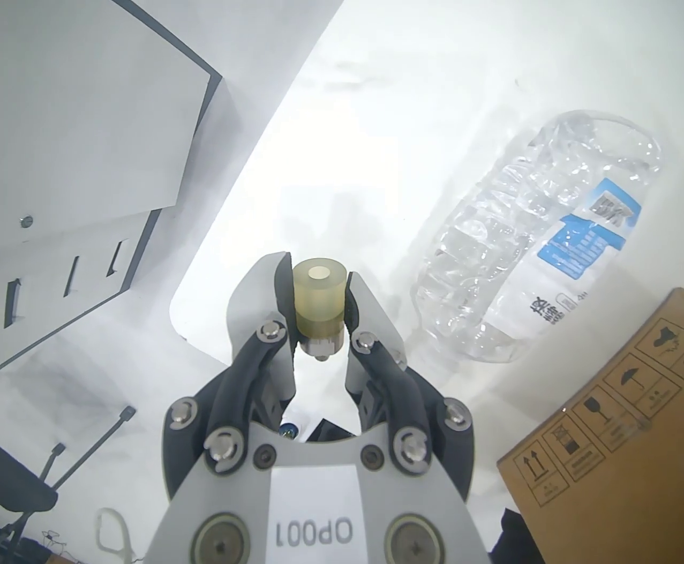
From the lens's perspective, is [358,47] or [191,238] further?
[191,238]

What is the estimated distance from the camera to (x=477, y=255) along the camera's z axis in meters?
0.152

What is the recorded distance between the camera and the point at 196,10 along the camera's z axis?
22.01 inches

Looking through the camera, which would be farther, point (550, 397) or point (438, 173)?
point (550, 397)

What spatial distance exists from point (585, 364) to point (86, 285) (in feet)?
3.171

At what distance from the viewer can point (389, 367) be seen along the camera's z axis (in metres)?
0.083

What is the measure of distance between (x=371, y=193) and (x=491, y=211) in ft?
0.233

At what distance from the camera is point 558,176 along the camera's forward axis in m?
0.126

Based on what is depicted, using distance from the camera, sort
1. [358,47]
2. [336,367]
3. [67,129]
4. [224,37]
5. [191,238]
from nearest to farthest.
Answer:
[358,47]
[336,367]
[67,129]
[224,37]
[191,238]

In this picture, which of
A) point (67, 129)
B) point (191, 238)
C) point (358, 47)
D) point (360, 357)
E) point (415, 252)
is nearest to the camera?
point (360, 357)

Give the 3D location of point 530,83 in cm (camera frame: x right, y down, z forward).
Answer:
(11.4, -12.0, 14.9)

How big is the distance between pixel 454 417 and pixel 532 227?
11.4cm

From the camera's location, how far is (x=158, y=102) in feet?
1.484

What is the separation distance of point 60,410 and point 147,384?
58.2 centimetres

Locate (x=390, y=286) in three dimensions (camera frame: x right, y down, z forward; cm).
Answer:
(3.6, 0.3, 19.4)

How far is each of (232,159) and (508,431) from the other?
817mm

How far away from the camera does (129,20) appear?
0.308 metres

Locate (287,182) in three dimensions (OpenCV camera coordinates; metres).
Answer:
(-0.035, -0.064, 0.163)

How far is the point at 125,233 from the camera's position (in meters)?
0.640

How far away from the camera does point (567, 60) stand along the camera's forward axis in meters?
0.144

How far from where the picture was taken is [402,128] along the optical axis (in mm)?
155

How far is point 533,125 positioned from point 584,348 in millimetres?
192

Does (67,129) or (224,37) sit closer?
(67,129)
